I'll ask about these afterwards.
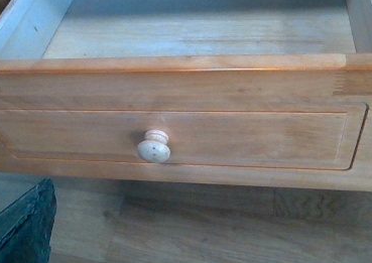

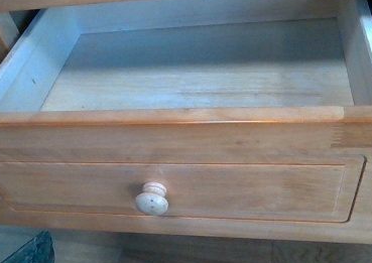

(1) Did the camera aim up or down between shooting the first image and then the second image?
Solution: up
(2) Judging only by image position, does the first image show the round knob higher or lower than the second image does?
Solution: higher
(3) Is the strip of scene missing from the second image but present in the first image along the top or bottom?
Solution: bottom
